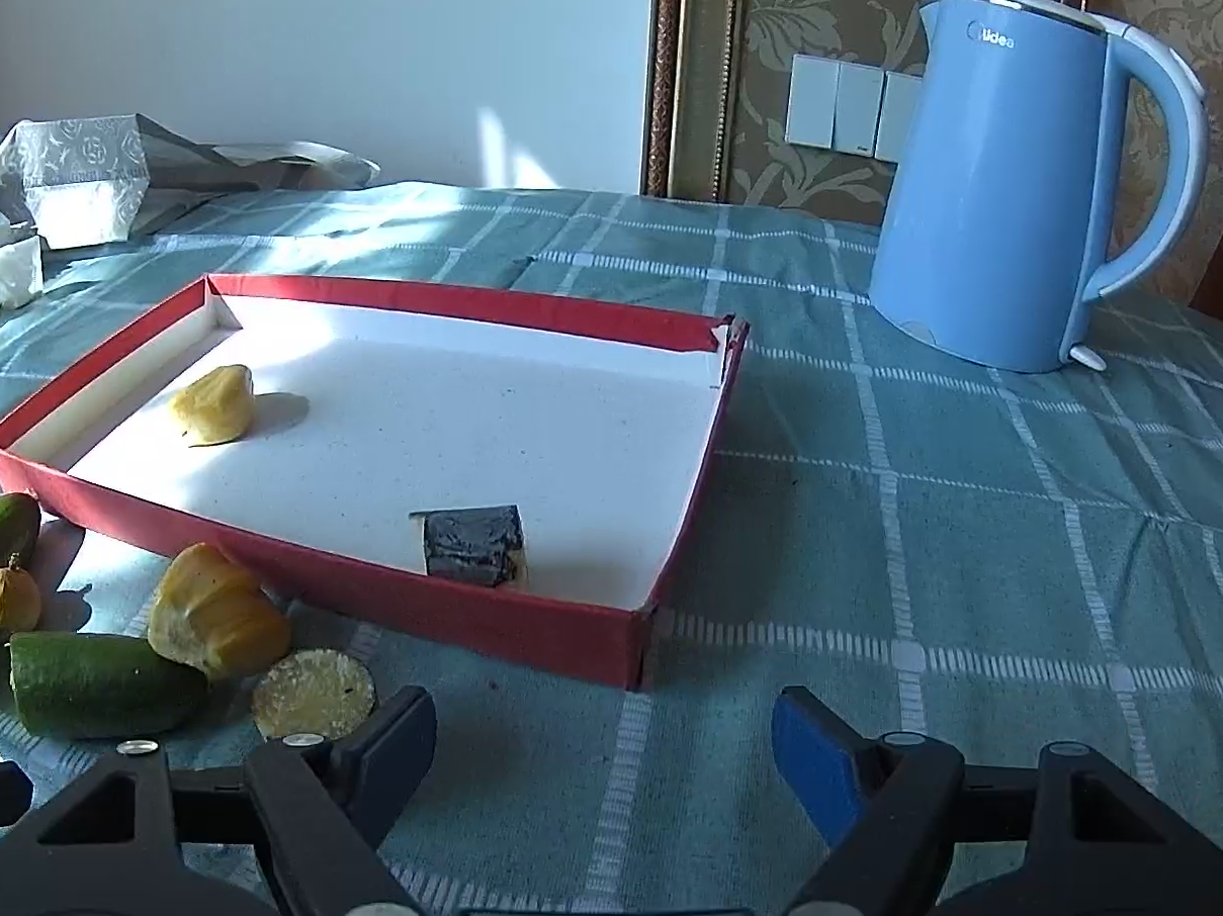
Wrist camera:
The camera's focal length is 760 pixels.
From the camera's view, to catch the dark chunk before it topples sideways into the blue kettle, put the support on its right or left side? right
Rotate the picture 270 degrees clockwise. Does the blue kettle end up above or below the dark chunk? above
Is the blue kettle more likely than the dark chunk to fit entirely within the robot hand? no
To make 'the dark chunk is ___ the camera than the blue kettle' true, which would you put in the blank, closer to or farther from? closer to
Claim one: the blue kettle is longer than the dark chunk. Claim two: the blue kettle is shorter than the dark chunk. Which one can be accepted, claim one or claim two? claim one
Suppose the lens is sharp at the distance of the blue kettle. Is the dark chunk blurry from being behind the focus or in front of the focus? in front of the focus
